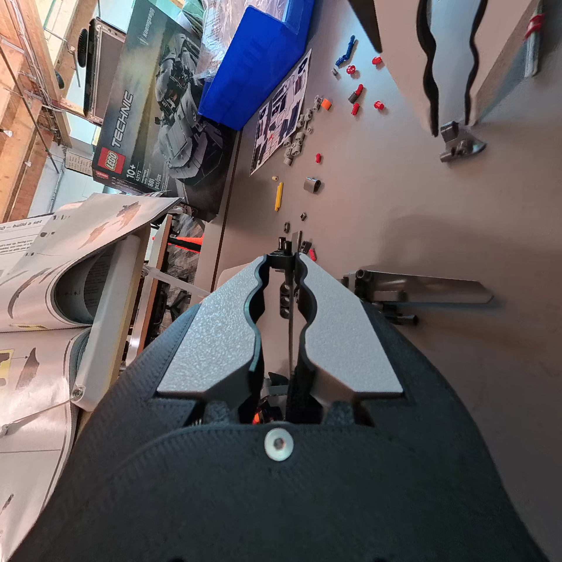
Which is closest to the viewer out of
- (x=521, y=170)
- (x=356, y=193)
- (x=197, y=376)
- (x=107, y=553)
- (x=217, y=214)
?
(x=107, y=553)

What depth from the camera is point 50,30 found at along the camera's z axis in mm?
4578

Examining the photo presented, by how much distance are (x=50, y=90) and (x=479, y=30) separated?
24.474ft

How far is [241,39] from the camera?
14.51 inches

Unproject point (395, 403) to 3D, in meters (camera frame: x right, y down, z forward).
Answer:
(0.029, 0.031, 0.060)

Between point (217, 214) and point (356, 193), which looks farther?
point (217, 214)

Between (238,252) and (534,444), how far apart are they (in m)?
0.403

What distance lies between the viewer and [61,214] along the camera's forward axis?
0.387 meters

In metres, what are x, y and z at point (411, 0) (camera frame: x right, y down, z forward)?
(0.064, -0.138, 0.116)

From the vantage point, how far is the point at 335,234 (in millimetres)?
239

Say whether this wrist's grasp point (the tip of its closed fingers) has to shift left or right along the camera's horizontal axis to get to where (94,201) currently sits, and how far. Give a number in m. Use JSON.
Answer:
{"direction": "left", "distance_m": 0.308}

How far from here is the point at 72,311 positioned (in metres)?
0.258

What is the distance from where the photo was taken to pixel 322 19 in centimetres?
35.8

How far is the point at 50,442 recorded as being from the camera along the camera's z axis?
8.91 inches

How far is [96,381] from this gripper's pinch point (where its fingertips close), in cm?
23.9

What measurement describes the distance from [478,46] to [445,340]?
0.510ft

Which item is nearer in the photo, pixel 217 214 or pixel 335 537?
pixel 335 537

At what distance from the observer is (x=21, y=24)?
12.072 feet

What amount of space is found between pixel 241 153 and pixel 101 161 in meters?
0.283

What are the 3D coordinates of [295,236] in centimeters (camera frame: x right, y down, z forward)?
(1.8, -5.5, 29.2)

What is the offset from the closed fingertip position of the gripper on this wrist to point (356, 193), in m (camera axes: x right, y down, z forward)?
(0.073, -0.068, 0.075)

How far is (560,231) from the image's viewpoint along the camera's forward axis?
11.3 cm

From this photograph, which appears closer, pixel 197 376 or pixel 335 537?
pixel 335 537

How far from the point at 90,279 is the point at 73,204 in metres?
0.214

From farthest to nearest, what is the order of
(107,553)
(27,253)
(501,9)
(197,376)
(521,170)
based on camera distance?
(27,253)
(521,170)
(501,9)
(197,376)
(107,553)

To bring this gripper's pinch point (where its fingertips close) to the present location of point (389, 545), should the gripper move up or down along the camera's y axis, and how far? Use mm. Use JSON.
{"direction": "down", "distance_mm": 57}

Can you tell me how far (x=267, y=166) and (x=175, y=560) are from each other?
0.450 metres
